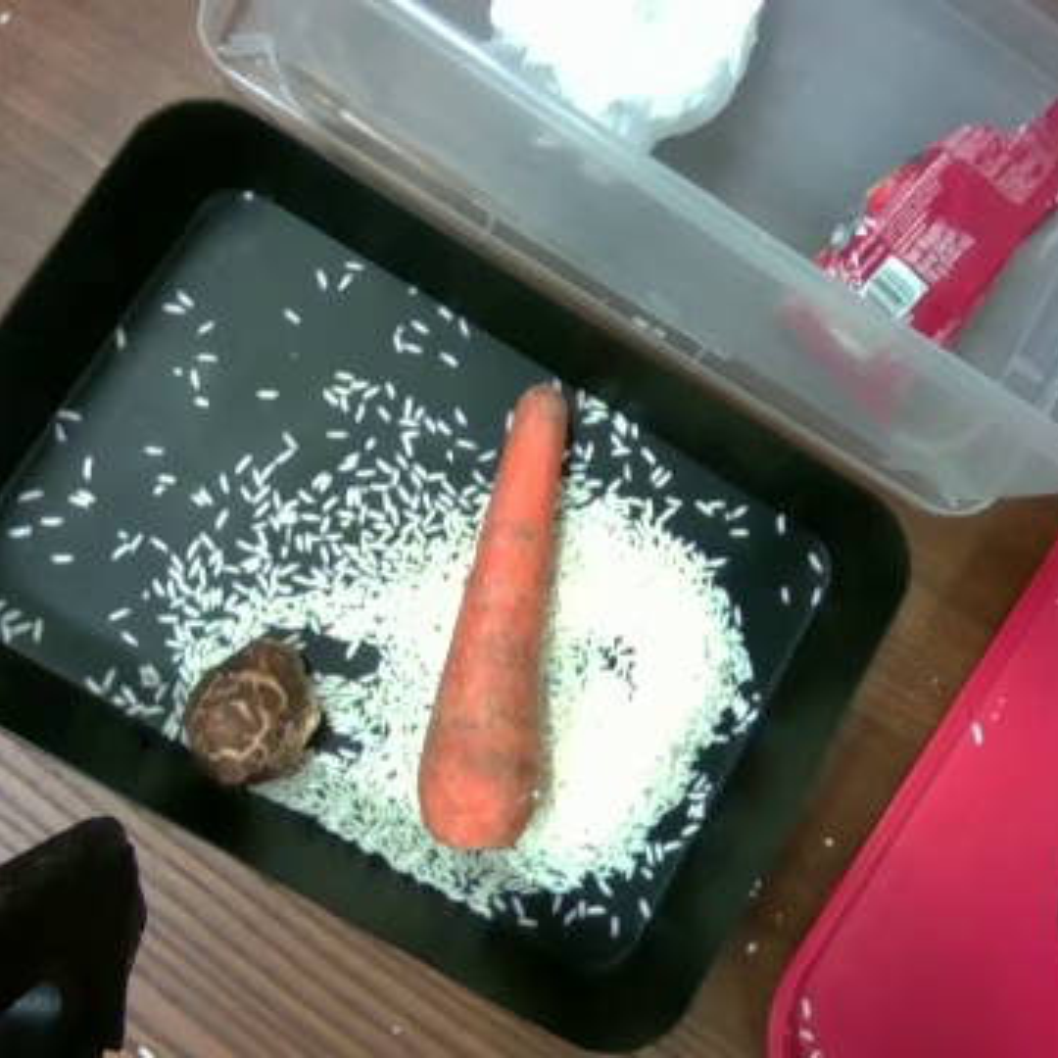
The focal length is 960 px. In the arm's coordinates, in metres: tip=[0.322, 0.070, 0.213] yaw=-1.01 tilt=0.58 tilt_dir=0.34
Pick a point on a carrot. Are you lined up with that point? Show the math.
Carrot: pixel (480, 765)
Going straight down, the gripper lands at: (513, 716)
Gap right in the picture ≈ -0.010 m
Gap up in the picture ≈ -0.014 m
Picture right, in the arm's axes = (cos(yaw), sin(yaw)) = (cos(-1.01), sin(-1.01)) = (0.532, -0.847)
Picture up, in the arm's axes = (-sin(yaw), cos(yaw)) = (0.847, 0.532)
Move = gap right · picture right + gap up · picture up = -0.010 · (0.532, -0.847) + (-0.014) · (0.847, 0.532) = (-0.017, 0.001) m
Goal = tip + move = (0.322, 0.070) + (-0.017, 0.001) = (0.305, 0.071) m
Length of the move = √((-0.017)² + 0.001²) = 0.017 m
Lined up (within 0.02 m)? 0.017 < 0.02, so yes
